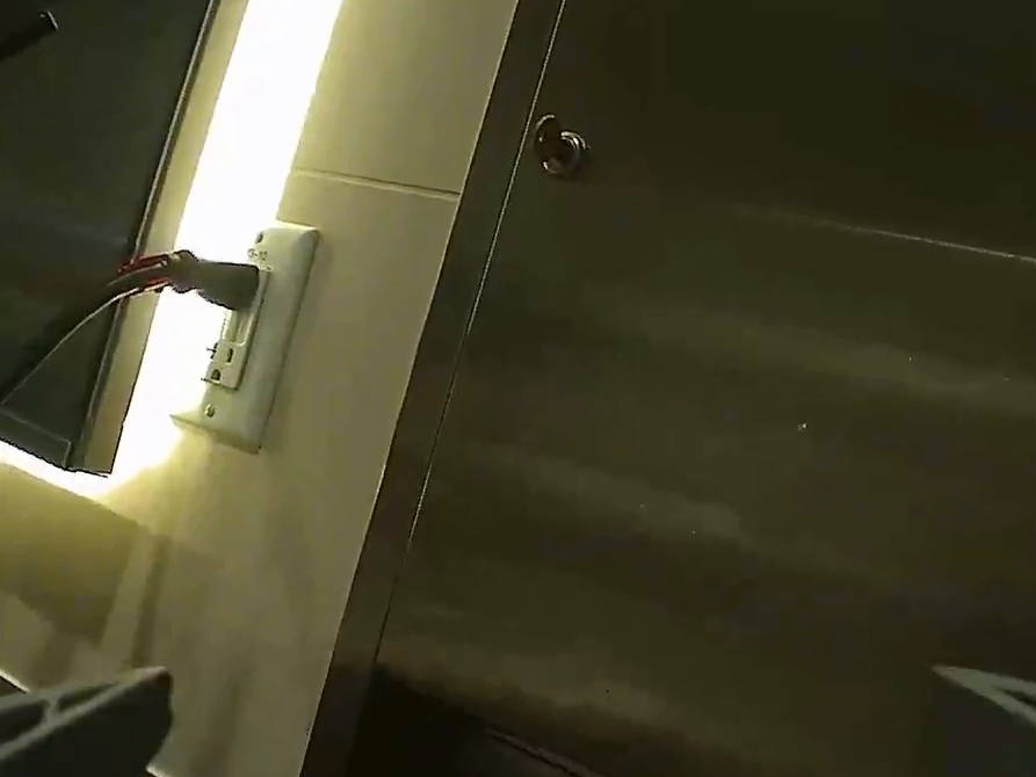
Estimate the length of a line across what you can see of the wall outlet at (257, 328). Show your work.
Actual size: about 12.0 cm
Endpoints: (216, 436), (298, 226)
Apparent size = sqrt((298 - 216)^2 + (436 - 226)^2) = 225 px
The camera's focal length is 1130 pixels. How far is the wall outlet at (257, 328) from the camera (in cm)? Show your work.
Distance from the camera = focal length * actual size / apparent size = 1130 * 12.0 / 225 = 60.3 cm
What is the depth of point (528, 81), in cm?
53.3
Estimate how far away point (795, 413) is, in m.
0.45
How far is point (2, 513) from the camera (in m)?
0.68
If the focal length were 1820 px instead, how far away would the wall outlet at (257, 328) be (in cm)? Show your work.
Distance from the camera = focal length * actual size / apparent size = 1820 * 12.0 / 225 = 97.1 cm
